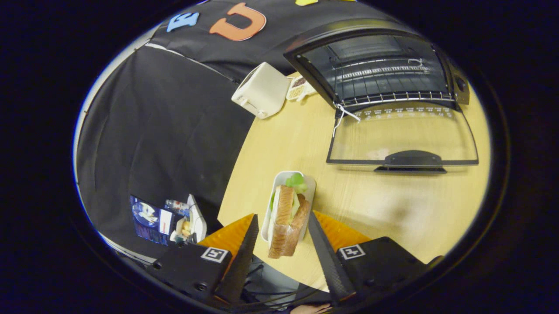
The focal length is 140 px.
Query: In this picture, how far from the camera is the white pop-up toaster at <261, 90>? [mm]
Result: 370 millimeters.
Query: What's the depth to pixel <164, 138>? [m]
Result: 0.631 meters.
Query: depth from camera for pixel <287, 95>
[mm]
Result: 451 millimeters.
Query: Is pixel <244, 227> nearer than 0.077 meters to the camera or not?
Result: No.
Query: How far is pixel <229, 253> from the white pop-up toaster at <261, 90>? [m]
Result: 0.437 meters.
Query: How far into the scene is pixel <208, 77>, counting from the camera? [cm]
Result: 66.8 centimeters.
